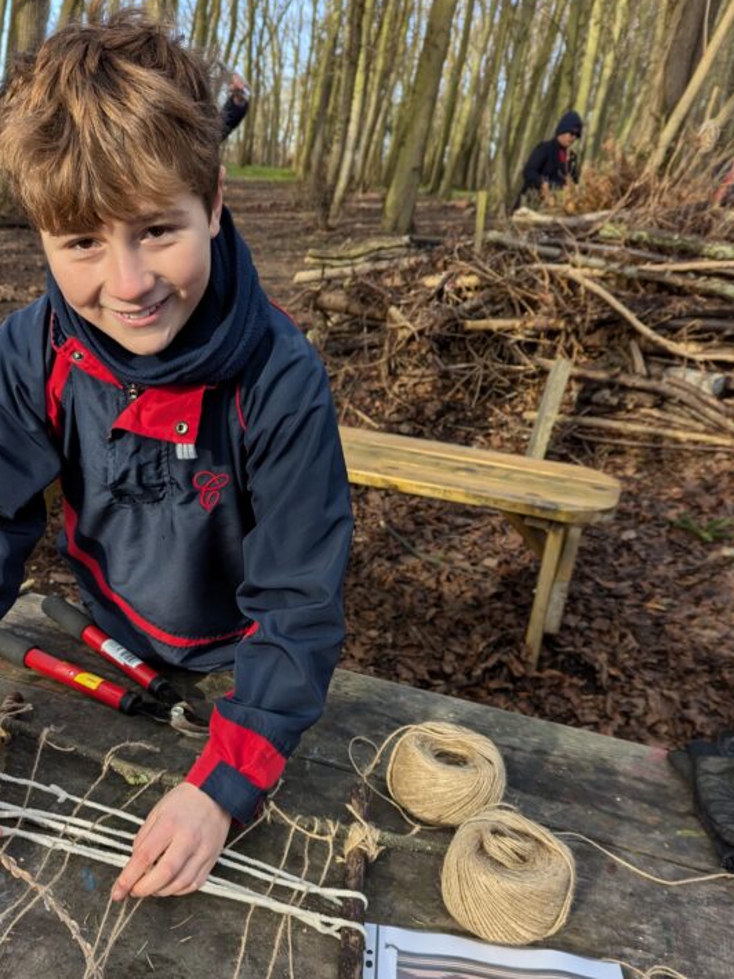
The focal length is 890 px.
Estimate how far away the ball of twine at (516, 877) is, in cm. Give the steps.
Edges: (506, 807), (506, 946)
True span ≈ 22.1 cm
Apparent span = 946 - 807 = 139 px
Distance from the camera = focal length * true span / apparent span = 890 * 22.1 / 139 = 141.5 cm
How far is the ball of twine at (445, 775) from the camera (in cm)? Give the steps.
Edges: (385, 775), (506, 775)
True span ≈ 22.2 cm
Apparent span = 506 - 385 = 121 px
Distance from the camera = focal length * true span / apparent span = 890 * 22.2 / 121 = 163.3 cm
